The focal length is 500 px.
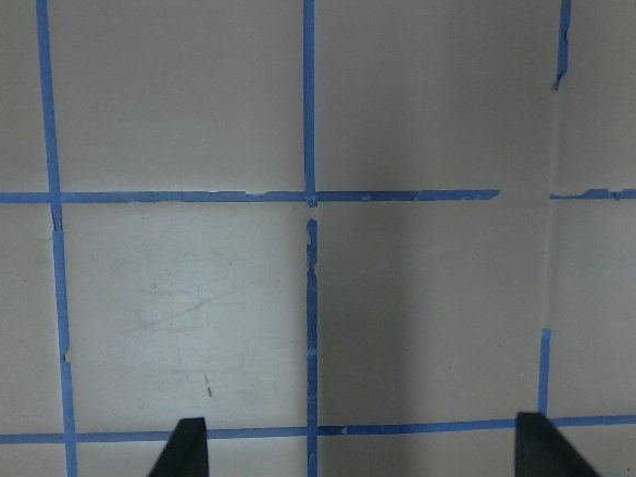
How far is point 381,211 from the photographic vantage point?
1.611 feet

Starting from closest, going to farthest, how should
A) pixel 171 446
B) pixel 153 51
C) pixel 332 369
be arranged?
pixel 171 446 < pixel 153 51 < pixel 332 369

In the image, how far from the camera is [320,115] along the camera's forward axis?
0.478 metres

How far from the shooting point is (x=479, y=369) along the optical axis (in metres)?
0.514

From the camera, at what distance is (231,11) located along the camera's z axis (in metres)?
0.463

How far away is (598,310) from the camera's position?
0.515 meters

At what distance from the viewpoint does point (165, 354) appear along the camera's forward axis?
49.4 centimetres

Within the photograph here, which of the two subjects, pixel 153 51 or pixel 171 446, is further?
pixel 153 51

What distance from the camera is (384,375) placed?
1.670 ft

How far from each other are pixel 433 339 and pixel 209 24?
371mm

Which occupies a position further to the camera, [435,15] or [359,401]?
[359,401]

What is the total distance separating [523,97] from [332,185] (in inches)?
8.00

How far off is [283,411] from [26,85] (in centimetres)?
39.2

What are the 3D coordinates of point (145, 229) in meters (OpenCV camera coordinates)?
(-0.164, -0.008, 0.480)

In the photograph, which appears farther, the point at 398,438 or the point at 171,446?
the point at 398,438

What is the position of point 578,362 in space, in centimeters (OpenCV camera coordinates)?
(27.0, 12.9, 52.0)

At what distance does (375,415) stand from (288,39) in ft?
1.240

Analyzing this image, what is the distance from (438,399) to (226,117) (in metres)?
0.350

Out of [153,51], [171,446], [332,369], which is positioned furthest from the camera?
[332,369]

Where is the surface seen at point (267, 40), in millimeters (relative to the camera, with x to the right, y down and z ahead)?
(-46, -183, 468)

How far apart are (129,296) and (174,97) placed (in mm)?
193

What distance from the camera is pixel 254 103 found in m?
0.473

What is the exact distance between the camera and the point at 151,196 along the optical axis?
0.477m
